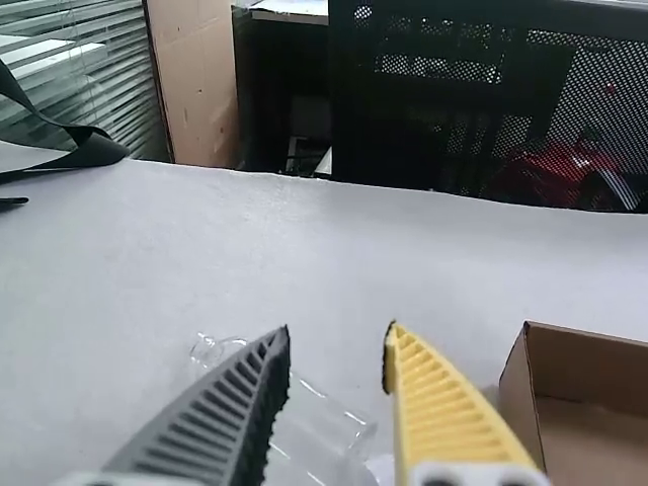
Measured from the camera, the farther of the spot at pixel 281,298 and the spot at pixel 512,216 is the spot at pixel 512,216.
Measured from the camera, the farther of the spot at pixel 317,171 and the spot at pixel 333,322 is the spot at pixel 317,171.
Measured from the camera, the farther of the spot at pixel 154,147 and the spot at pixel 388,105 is the spot at pixel 154,147.
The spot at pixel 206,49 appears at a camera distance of 1.05 m.
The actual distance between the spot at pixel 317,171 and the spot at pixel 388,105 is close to 0.20 m.
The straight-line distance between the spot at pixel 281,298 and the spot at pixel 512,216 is 0.25 m.
